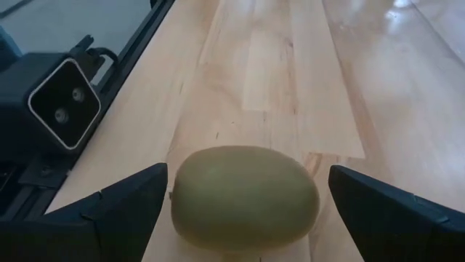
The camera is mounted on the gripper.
Straight-line range from the fingertips to the olive-brown fruit: 1.5 centimetres.
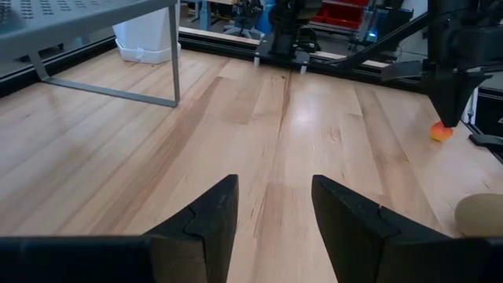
Straight-line range from the fingertips to the tiny orange-red balls: 41.0 centimetres.
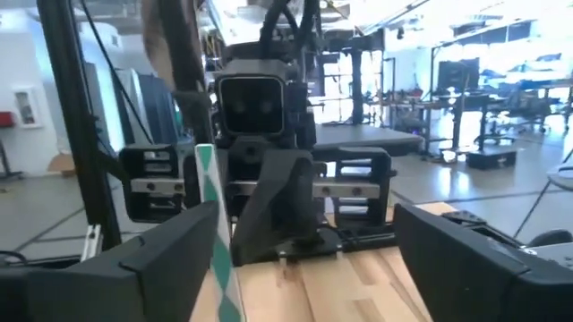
Straight-line range from the fingertips to the stick at (221, 261): 4.3 centimetres.
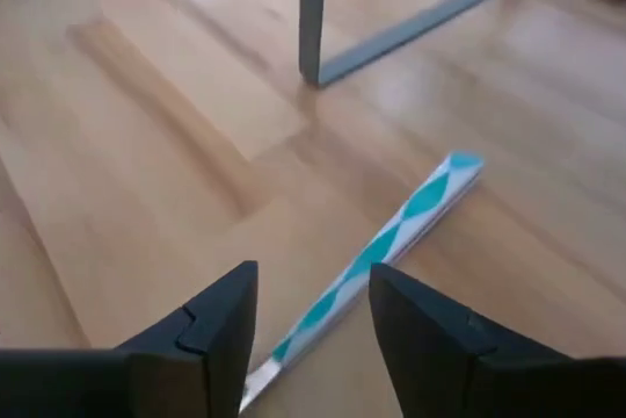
Straight-line range from the fingertips to the slim white-and-blue stick at (399, 233): 4.7 centimetres.
